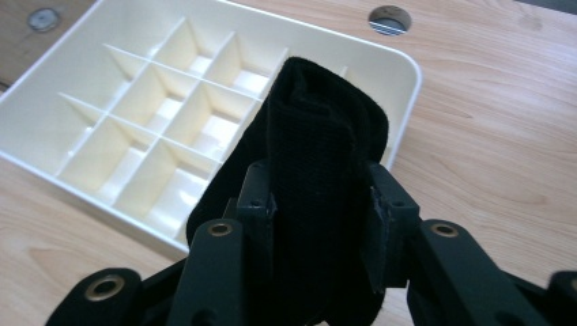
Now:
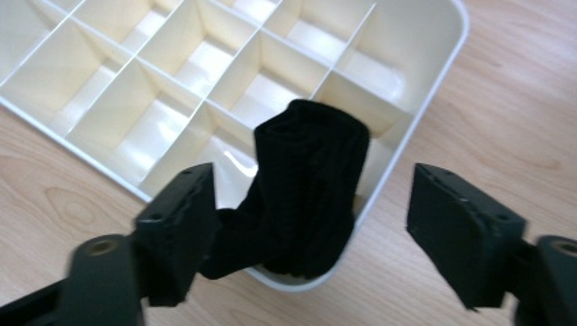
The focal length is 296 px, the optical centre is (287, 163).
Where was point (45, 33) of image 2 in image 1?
[87, 129]
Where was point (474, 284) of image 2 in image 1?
on the gripper
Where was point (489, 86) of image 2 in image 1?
[465, 135]
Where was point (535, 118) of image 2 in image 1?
[513, 159]
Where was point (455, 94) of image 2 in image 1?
[436, 145]
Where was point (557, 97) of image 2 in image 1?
[529, 139]
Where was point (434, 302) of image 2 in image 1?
out of view
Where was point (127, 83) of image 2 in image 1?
[153, 163]
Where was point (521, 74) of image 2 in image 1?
[493, 122]
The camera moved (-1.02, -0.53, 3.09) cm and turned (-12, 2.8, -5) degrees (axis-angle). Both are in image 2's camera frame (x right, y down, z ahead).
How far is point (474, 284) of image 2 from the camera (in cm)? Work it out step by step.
In image 1: it moves with the camera, so can't triangulate
Depth by eye ≈ 6.7 cm
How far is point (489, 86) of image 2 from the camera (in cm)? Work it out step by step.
In image 1: (465, 135)
Lens distortion: small
With the camera's turn undone = (465, 135) rotated by (12, -2.8, 5) degrees = (456, 88)
Disparity in x = 456 − 489 = -33 px
Pixels from centre = 456 − 287 = 169 px
Depth = (focal length × move right − pixels from centre × move ahead) ÷ disparity = (296 × (-1.02) − 169 × 3.09) ÷ (-33) = (-301.92 − 522.21) ÷ (-33) = -824.13 ÷ (-33) = 25.0 cm
